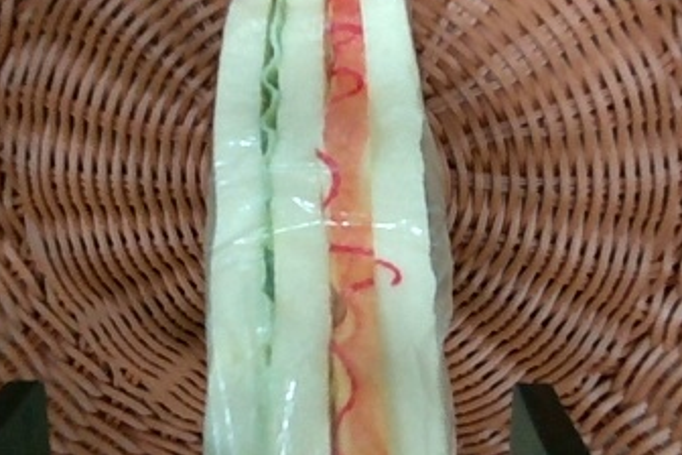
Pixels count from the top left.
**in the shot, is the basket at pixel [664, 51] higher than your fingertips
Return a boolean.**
True.

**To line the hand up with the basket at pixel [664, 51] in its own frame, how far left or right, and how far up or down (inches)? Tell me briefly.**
Go 4.2 inches right and 2.6 inches up.

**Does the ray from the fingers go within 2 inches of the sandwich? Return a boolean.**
True

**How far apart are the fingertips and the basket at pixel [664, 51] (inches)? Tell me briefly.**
5.8 inches in a straight line.

